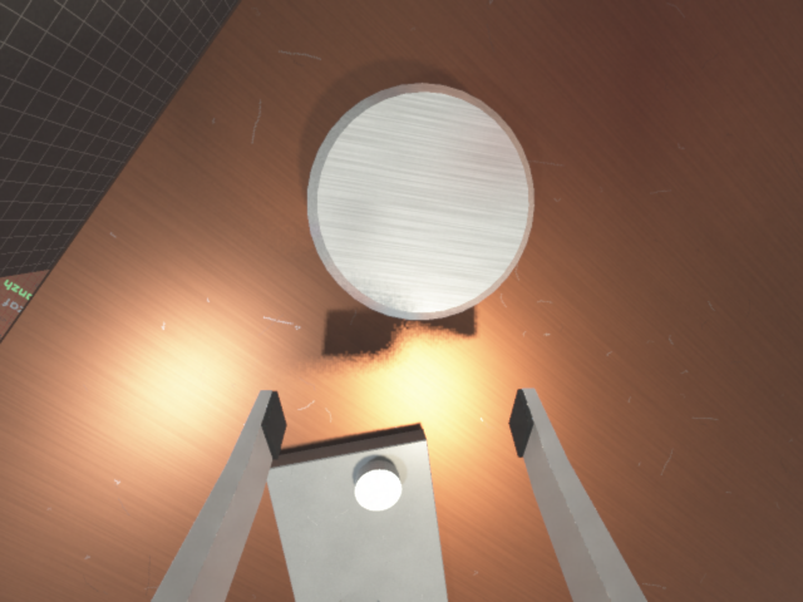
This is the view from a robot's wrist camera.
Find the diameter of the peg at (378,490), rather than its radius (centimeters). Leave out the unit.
2.2
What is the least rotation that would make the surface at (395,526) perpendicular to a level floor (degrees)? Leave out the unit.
90
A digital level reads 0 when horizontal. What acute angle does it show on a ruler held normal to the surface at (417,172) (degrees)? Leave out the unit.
90
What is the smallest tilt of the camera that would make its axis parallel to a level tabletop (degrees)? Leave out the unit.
76
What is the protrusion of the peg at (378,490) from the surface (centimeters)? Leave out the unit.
0.7
